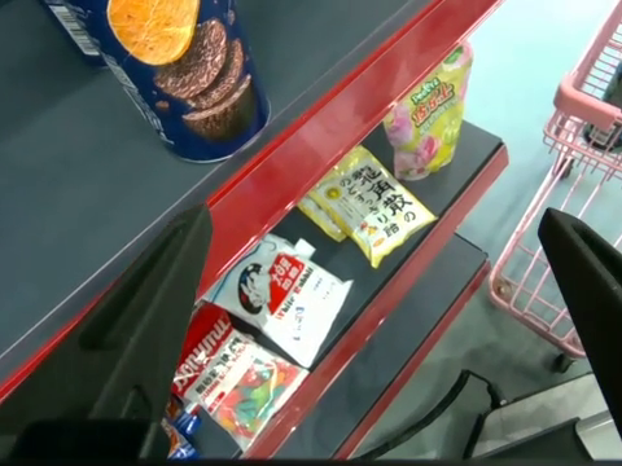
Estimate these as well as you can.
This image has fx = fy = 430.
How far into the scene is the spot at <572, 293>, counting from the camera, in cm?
10.6 centimeters

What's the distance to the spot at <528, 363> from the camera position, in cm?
98.8 centimeters

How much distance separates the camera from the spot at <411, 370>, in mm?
963 millimeters

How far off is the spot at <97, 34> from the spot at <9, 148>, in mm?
153 millimeters

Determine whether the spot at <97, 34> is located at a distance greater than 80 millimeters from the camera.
yes

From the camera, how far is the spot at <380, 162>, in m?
0.729 meters

